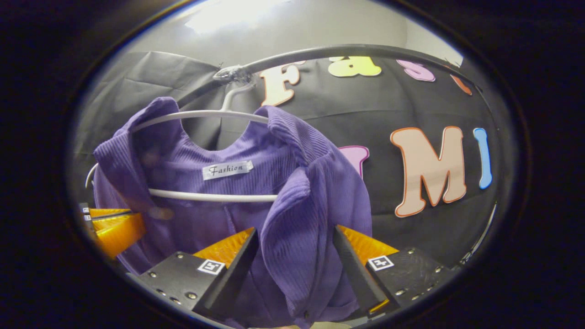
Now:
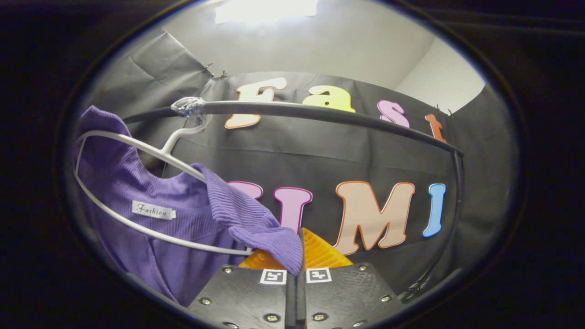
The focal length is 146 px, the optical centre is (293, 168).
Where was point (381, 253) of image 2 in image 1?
[446, 209]
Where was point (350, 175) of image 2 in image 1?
[399, 124]
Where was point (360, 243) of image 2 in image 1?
[426, 198]
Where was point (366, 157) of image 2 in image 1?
[408, 106]
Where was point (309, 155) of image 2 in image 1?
[354, 112]
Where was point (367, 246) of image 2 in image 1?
[433, 202]
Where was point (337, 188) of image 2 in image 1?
[392, 137]
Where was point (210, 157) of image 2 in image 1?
hidden
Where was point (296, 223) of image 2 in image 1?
hidden
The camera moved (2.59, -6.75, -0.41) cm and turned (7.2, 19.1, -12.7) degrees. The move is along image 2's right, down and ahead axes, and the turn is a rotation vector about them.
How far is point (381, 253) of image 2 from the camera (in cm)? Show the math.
Same point in image 1: (446, 209)
Lens distortion: too large to triangulate
Depth by eye ≈ 38.4 cm
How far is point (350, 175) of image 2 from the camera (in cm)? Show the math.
Same point in image 1: (399, 124)
Lens distortion: too large to triangulate
Depth by eye ≈ 45.9 cm
